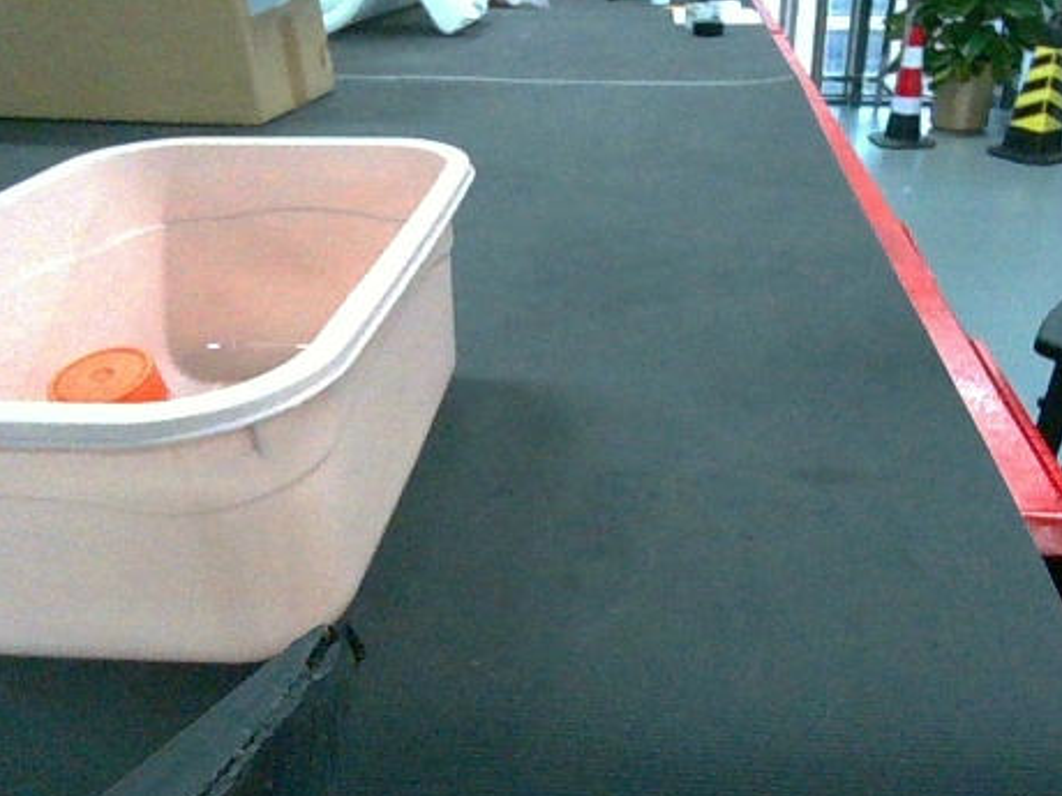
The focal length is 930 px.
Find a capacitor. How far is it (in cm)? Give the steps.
Position in the image: (109, 377)
Edge pixels: (56, 374), (160, 374)
Apparent size = 160 - 56 = 104 px
Physical size ≈ 4.8 cm
Depth = focal length · physical size / apparent size = 930 · 4.8 / 104 = 42.9 cm
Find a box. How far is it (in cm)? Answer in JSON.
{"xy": [162, 538], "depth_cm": 32.9}
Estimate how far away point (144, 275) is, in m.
0.556
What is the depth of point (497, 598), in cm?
42.8
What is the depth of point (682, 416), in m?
0.575
